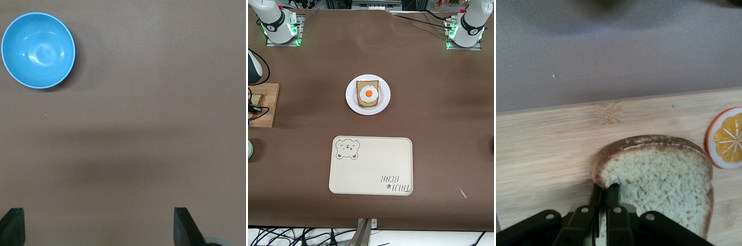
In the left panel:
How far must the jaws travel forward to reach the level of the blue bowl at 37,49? 34.5 centimeters.
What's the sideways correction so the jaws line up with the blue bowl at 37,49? Left: 14.3 centimeters.
